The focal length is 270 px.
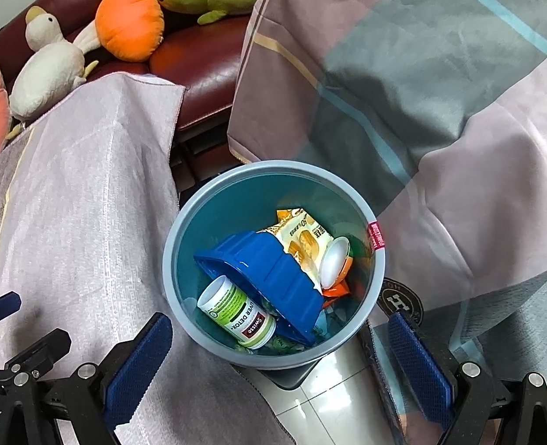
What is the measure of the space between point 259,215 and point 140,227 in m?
0.18

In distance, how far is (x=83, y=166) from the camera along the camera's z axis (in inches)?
11.14

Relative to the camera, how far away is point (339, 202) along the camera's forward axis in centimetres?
31.3

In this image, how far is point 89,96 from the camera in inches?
15.52

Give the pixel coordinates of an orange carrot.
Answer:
(131,28)

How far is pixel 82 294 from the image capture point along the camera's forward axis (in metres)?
0.19

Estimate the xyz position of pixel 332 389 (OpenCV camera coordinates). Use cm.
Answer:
(13.9, 39.5, 54.1)

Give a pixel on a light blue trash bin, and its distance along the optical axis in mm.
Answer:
(214, 189), 319 mm

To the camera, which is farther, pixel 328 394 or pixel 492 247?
pixel 328 394

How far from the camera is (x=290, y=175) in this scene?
326 millimetres

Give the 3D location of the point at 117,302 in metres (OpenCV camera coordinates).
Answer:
(-0.132, 0.065, 0.192)

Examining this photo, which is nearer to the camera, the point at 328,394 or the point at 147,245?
the point at 147,245

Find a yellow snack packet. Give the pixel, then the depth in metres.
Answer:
[306,237], 0.353 metres

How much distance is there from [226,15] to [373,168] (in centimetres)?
72.0

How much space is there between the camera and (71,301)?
0.628 feet

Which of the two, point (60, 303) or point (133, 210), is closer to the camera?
point (60, 303)

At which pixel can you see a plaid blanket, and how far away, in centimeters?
[459,88], 16.0 centimeters

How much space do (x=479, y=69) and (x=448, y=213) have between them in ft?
0.42

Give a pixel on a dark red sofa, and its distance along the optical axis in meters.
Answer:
(196,54), 0.575 meters

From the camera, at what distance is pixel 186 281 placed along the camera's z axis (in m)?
0.29

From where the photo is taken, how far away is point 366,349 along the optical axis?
56.8 cm

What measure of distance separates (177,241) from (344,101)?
0.24 metres

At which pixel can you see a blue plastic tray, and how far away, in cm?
[271,273], 24.2 cm
